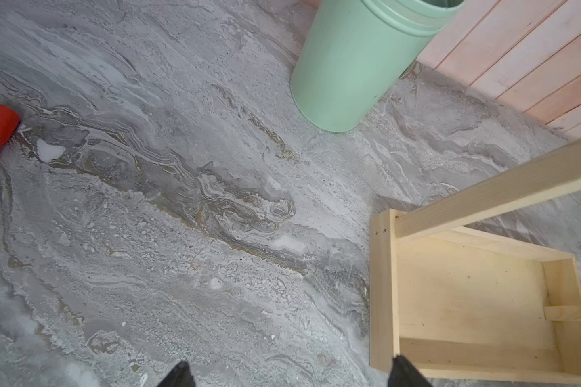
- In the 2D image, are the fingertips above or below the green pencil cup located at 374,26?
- Below
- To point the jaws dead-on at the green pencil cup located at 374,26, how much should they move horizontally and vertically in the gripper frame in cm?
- Right: 6.5 centimetres; up: 11.6 centimetres
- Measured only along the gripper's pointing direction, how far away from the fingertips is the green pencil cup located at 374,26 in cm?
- 18.7 centimetres
